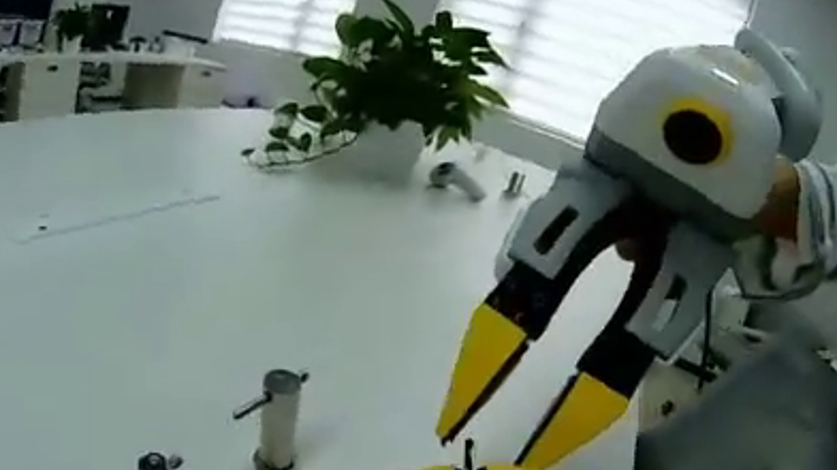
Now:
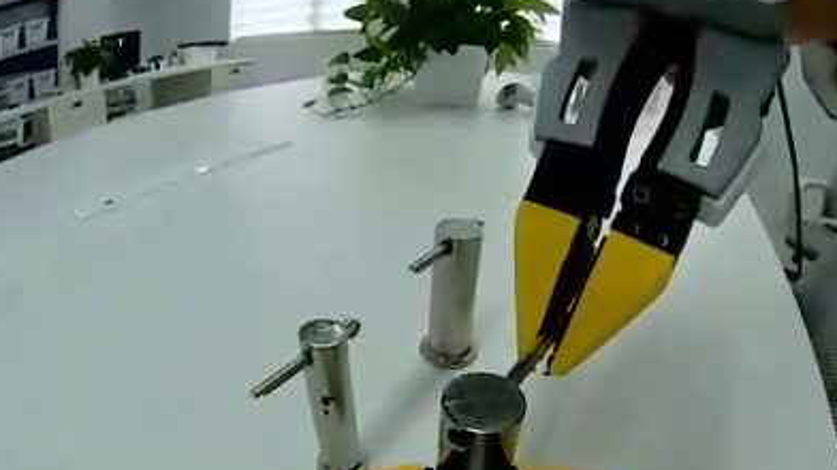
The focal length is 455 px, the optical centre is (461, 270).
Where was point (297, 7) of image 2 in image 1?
[281, 23]
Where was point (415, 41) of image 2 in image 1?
[358, 110]
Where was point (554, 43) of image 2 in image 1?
[515, 115]
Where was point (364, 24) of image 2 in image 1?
[316, 82]
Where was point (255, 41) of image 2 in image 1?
[233, 47]
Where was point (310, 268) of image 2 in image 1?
[191, 353]
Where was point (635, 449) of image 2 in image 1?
out of view
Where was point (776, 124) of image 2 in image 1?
hidden
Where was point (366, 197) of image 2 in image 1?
[260, 282]
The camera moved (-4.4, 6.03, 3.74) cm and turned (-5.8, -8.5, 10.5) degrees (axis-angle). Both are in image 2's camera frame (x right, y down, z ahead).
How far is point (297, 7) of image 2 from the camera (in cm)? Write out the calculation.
Match in image 1: (281, 23)
Lens distortion: too large to triangulate
Depth by eye: about 297.2 cm
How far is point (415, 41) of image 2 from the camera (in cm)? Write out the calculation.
Match in image 1: (358, 110)
Lens distortion: too large to triangulate
Depth by eye: about 74.1 cm
